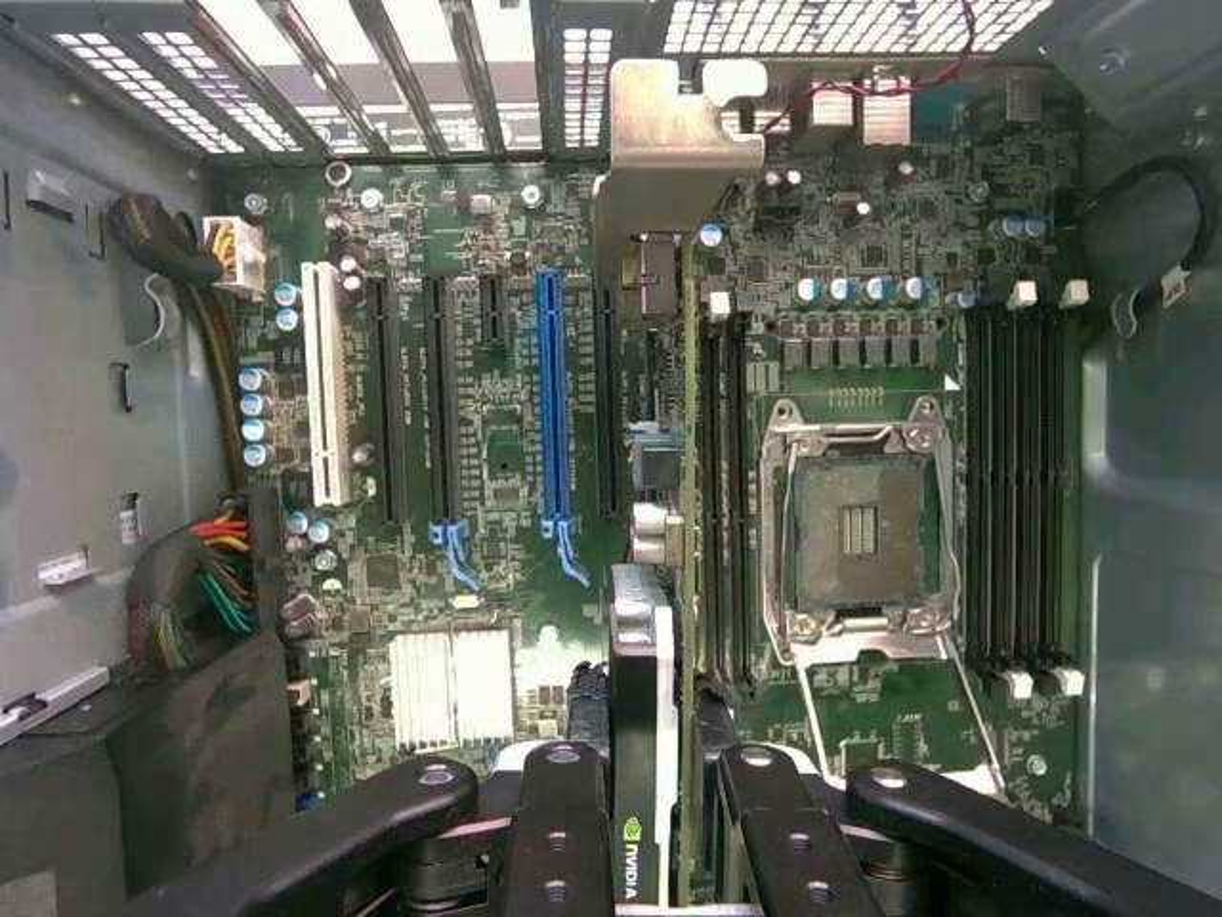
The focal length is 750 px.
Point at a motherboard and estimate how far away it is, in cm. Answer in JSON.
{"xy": [461, 409], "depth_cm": 28.1}
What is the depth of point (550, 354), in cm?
27.7
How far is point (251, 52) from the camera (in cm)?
19.2
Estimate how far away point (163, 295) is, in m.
0.232
